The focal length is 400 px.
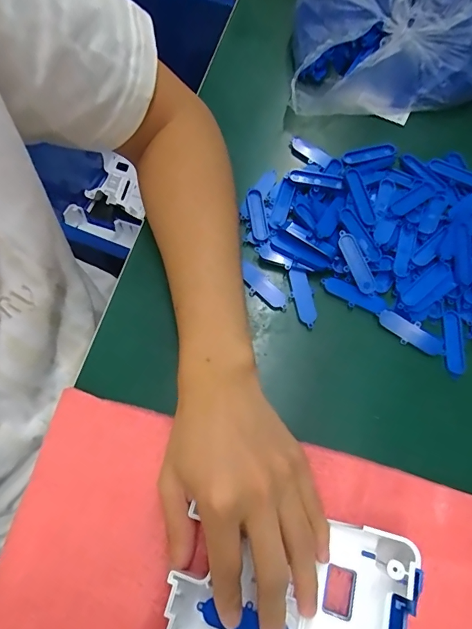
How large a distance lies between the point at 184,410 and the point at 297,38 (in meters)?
0.399

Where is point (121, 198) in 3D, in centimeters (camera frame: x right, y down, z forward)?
(-26.7, -27.2, 94.0)

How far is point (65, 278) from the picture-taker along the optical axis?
1.079ft

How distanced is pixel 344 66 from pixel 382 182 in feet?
0.467

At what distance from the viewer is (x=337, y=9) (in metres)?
0.390

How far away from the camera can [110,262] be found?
0.531m

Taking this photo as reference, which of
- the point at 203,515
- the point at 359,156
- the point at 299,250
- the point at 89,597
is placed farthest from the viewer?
the point at 359,156

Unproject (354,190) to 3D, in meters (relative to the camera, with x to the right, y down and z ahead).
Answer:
(0.105, -0.109, 0.354)

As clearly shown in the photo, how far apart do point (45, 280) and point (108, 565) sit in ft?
0.673

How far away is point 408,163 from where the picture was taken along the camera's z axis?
0.381 meters

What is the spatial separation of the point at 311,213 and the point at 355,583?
276 mm

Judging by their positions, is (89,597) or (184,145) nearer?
(89,597)

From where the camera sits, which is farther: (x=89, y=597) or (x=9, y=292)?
(x=9, y=292)

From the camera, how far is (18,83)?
0.230 meters

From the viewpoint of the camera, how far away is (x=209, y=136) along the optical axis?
33.2cm

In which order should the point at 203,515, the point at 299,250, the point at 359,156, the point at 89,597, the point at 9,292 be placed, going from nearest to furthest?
the point at 203,515, the point at 89,597, the point at 9,292, the point at 299,250, the point at 359,156

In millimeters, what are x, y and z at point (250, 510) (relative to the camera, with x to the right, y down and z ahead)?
(8, 105, 215)

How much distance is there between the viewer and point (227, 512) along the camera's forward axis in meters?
0.214

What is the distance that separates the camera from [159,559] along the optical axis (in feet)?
0.869

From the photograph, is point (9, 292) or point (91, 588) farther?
point (9, 292)

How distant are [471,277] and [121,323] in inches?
11.50

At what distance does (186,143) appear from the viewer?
327mm

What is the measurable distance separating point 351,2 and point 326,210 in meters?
0.215
